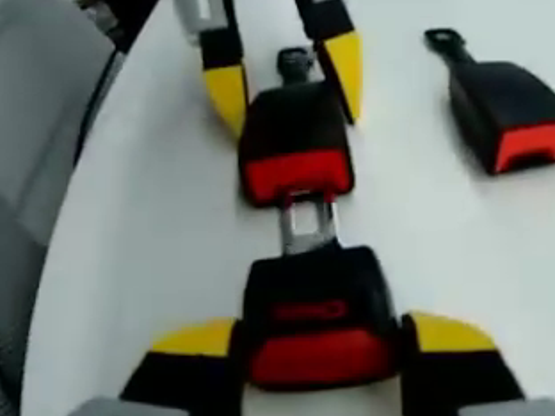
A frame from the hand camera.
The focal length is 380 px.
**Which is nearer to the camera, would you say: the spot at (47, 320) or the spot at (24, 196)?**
the spot at (47, 320)

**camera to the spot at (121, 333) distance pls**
~0.149 meters

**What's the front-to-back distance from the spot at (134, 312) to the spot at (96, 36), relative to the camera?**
~0.177 meters

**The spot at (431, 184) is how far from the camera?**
~0.165 meters

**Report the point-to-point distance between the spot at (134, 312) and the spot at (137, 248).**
~0.036 meters

